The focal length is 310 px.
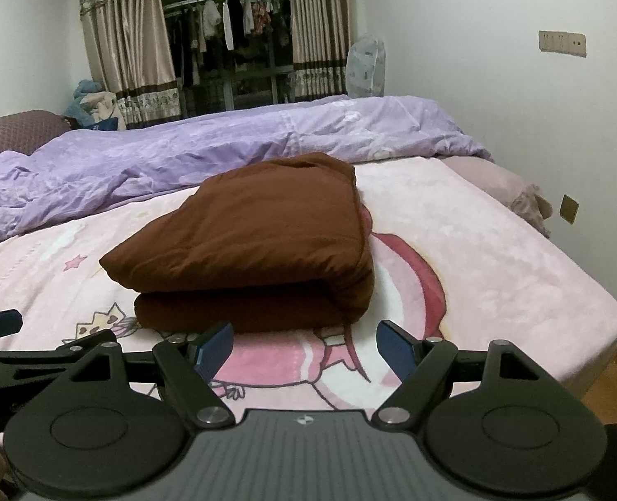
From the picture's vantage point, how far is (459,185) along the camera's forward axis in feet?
1.89

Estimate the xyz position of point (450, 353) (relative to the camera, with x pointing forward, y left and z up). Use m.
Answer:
(0.083, -0.044, -0.032)

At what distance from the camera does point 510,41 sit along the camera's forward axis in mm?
909

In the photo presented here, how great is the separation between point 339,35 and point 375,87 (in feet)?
1.98

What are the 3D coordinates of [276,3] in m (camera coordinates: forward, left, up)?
(2.403, 0.325, 2.569)

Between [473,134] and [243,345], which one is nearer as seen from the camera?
[243,345]

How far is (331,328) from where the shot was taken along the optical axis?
279 millimetres

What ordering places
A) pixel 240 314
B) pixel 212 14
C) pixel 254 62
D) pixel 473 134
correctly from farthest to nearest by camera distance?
pixel 254 62 > pixel 212 14 > pixel 473 134 > pixel 240 314

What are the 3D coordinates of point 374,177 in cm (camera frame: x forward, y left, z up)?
(63.6, -14.1, 15.6)

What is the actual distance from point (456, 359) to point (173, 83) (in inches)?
108.44

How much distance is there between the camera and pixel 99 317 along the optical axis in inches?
11.70

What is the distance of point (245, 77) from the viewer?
304.9cm

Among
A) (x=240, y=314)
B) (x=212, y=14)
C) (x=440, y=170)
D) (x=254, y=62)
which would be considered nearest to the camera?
(x=240, y=314)

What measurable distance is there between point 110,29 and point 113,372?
9.987ft

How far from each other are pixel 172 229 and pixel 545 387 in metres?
0.27

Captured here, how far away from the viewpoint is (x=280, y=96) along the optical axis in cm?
331.0

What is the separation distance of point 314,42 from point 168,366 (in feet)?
9.24

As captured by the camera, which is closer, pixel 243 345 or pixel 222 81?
pixel 243 345

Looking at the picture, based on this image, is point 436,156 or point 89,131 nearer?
point 436,156

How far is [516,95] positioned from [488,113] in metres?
0.22

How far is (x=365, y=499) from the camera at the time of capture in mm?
35

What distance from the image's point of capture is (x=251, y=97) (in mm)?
3301

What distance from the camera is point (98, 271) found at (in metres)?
0.39
